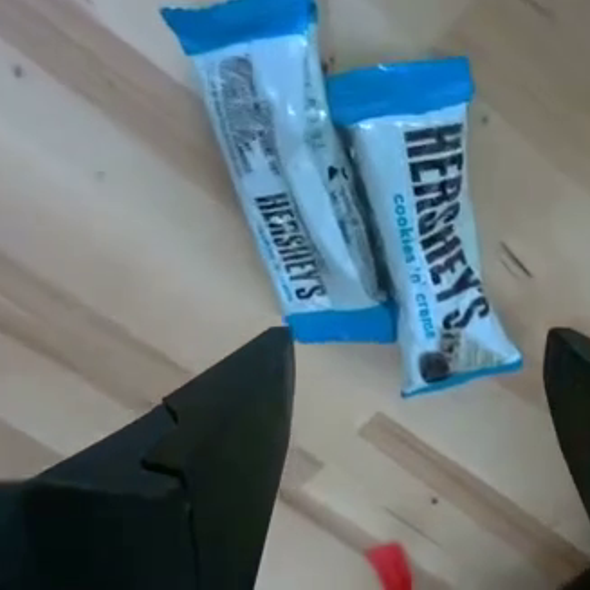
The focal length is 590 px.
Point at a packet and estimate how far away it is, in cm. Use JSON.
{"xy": [396, 101], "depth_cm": 13.2}
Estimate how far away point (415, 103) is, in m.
0.132
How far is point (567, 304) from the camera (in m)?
0.162
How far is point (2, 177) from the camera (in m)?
0.159
